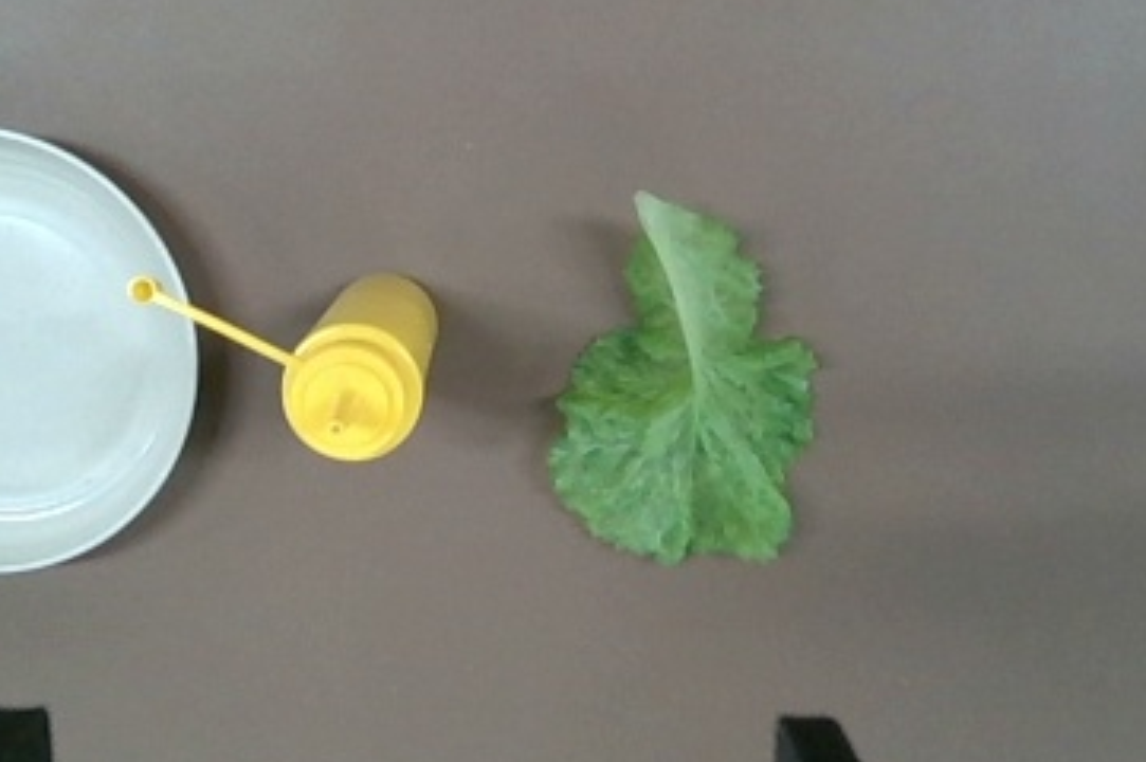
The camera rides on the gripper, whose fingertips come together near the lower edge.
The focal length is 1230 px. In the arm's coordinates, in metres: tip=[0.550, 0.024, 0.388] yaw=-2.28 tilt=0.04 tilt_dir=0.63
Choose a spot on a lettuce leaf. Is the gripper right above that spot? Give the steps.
Lettuce leaf: pixel (690, 407)
Going straight down, the gripper lands at: (503, 336)
Gap right in the picture ~ 0.080 m
Gap up in the picture ~ -0.029 m
Picture right, in the arm's axes = (cos(yaw), sin(yaw)) = (cos(-2.28), sin(-2.28)) = (-0.651, -0.759)
Picture up, in the arm's axes = (-sin(yaw), cos(yaw)) = (0.759, -0.651)
Move = gap right * picture right + gap up * picture up = 0.080 * (-0.651, -0.759) + (-0.029) * (0.759, -0.651) = (-0.074, -0.042) m
New position = tip + move = (0.550, 0.024) + (-0.074, -0.042) = (0.476, -0.018) m
Length of the move = sqrt((-0.074)**2 + (-0.042)**2) = 0.085 m
Lined up (within 0.02 m)? 0.085 >= 0.02, so no
